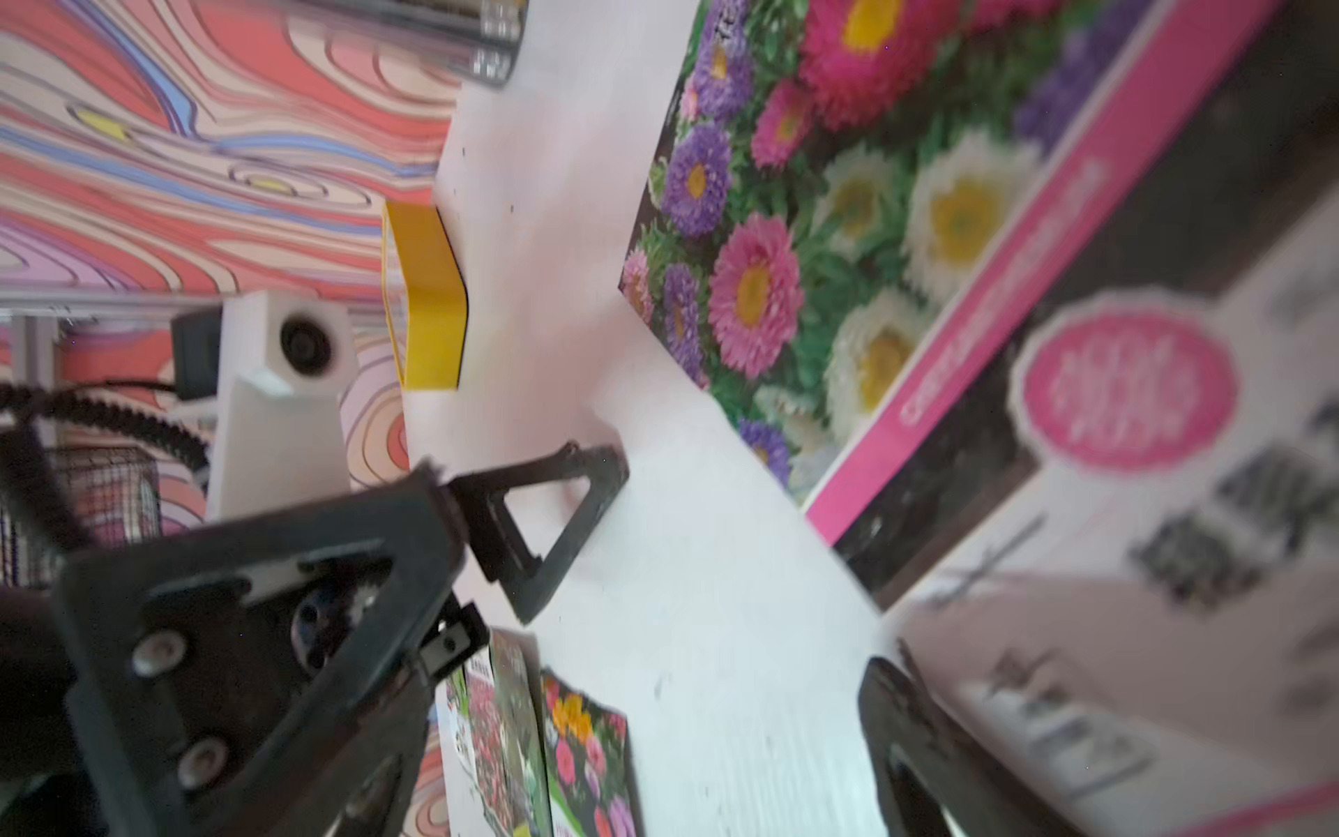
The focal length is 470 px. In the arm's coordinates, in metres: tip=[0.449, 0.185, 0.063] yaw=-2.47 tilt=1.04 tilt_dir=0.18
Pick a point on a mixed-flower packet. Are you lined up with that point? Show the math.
Mixed-flower packet: at (867, 126)
Spot straight below the gripper: (806, 622)
Gap right in the image: about 0.017 m
Gap up in the image: about 0.108 m
Image right, in the arm's axes = (cos(yaw), sin(yaw)) = (cos(-2.47), sin(-2.47)) = (-0.783, -0.622)
Image up, in the arm's axes = (-sin(yaw), cos(yaw)) = (0.622, -0.783)
Move = gap right * image right + gap up * image up = 0.017 * (-0.783, -0.622) + 0.108 * (0.622, -0.783) = (0.054, -0.095) m
Goal = tip + move = (0.449, 0.185) + (0.054, -0.095) = (0.503, 0.090) m
Length of the move = sqrt(0.054^2 + (-0.095)^2) = 0.109 m
Lined up (within 0.02 m)? 0.109 >= 0.02, so no
